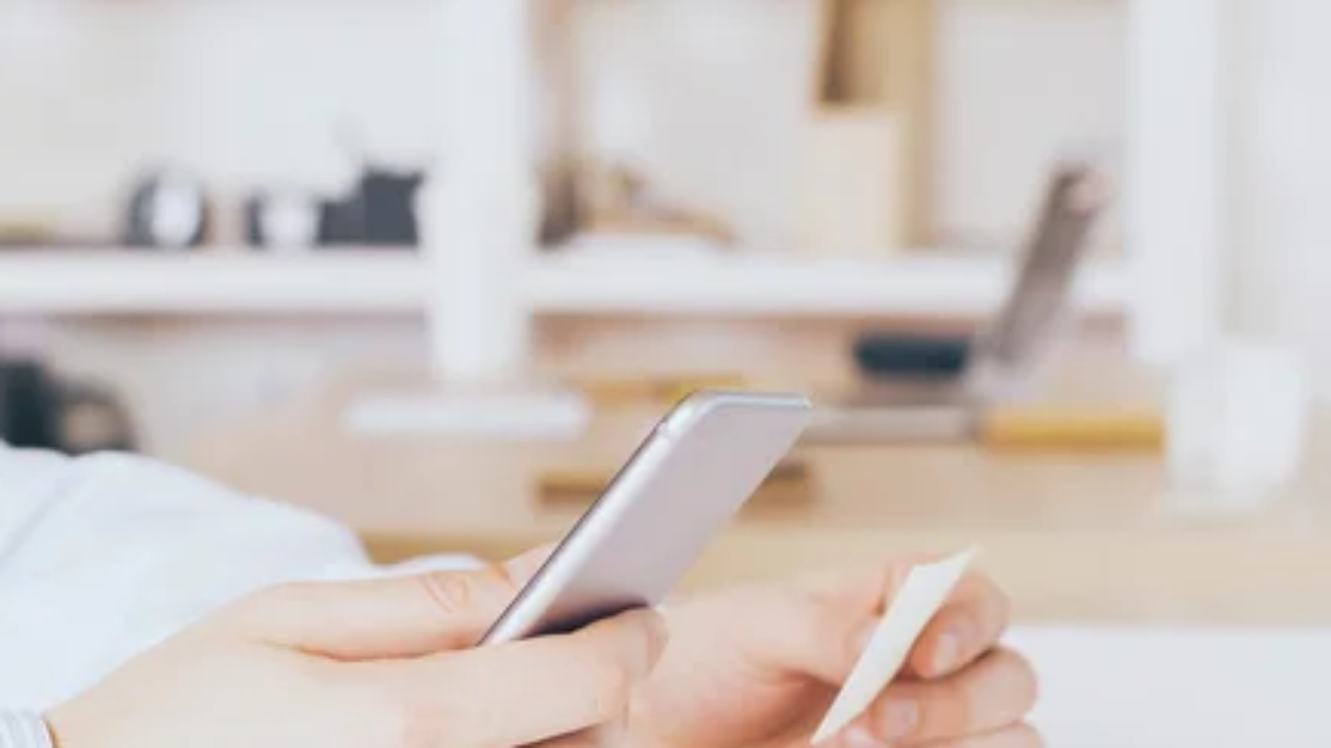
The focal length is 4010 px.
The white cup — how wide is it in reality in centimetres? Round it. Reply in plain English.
Somewhere near 8 centimeters.
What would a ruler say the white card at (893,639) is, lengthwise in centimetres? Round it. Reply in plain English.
9 centimeters.
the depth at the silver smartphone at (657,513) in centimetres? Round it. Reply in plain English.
That's 131 centimeters.
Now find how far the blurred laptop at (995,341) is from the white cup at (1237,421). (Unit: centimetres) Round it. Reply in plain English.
Around 41 centimeters, point to point.
